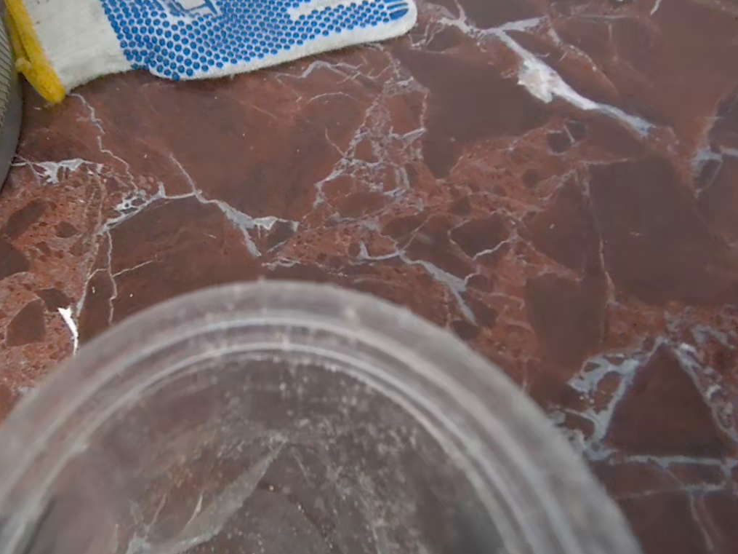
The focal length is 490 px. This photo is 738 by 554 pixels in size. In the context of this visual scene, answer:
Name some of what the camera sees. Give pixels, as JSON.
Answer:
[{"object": "jar", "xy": [286, 470]}]

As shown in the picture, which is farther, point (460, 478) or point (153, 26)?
point (153, 26)

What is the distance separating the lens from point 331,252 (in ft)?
0.674

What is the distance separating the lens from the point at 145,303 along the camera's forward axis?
17.8cm

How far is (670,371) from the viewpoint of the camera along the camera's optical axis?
0.224 meters

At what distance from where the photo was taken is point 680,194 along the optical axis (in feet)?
0.844

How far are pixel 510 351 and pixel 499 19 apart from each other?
16.8cm

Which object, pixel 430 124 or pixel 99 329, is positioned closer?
pixel 99 329

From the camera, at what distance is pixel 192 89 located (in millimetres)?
216

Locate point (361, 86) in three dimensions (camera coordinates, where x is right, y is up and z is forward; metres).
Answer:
(-0.005, 0.087, 0.239)

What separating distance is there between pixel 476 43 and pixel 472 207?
0.092m

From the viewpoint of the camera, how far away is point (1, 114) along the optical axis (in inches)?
6.58

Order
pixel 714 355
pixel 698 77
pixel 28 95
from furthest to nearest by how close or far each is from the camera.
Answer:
pixel 698 77, pixel 714 355, pixel 28 95

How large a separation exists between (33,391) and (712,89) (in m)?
0.339

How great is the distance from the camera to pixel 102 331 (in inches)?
6.71

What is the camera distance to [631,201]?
0.249 meters

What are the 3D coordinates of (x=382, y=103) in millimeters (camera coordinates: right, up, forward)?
(5, 78, 238)

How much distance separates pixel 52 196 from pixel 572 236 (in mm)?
223
